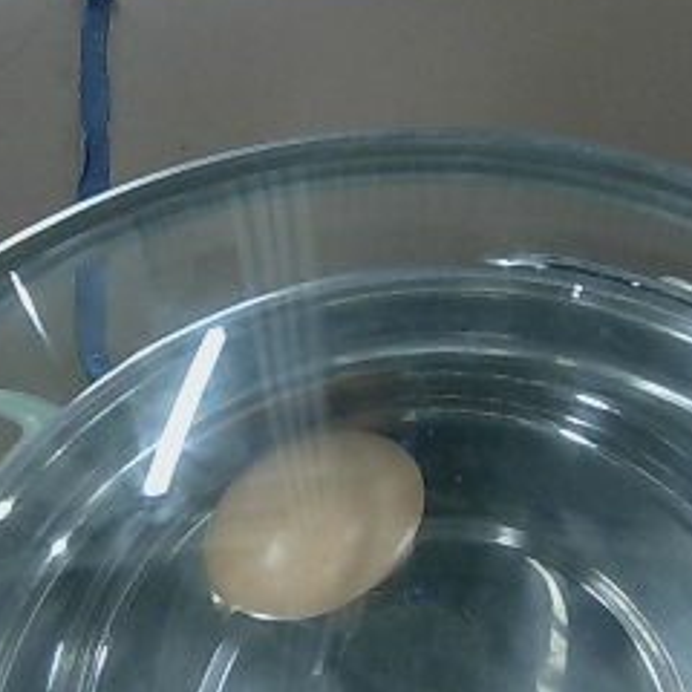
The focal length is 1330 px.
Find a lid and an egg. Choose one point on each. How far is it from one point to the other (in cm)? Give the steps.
Lid: pixel (301, 465), depth ~ 27.8 cm
Egg: pixel (318, 520), depth ~ 28.9 cm
Difference across the image ~ 1.3 cm
Depth difference = 28.9 - 27.8 = 1.1 cm
Straight-line distance = sqrt(difference across the image**2 + depth difference**2) = sqrt(1.3**2 + 1.1**2) = 1.7 cm
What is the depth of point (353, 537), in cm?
29.4
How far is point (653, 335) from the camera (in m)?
0.241
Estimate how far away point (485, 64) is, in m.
0.400
